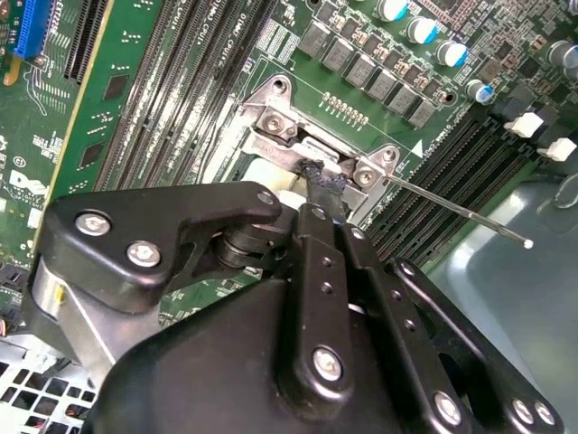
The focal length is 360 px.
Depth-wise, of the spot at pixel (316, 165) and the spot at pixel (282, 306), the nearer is the spot at pixel (282, 306).
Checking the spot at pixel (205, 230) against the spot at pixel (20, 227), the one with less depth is the spot at pixel (205, 230).
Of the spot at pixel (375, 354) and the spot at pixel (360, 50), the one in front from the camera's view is the spot at pixel (375, 354).
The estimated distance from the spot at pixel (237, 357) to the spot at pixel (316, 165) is 4.1 inches.
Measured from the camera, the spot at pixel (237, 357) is 2.5 inches away.
